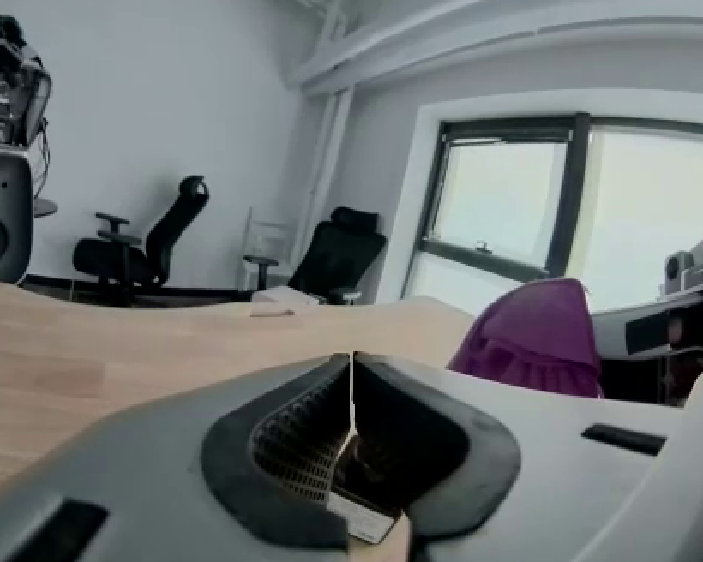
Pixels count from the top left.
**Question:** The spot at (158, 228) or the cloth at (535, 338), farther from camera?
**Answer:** the spot at (158, 228)

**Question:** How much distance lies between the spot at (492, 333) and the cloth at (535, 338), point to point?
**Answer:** 1.1 in

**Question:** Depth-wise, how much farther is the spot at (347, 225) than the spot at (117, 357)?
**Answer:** 54.6 in

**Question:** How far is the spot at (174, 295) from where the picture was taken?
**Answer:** 72.1 in

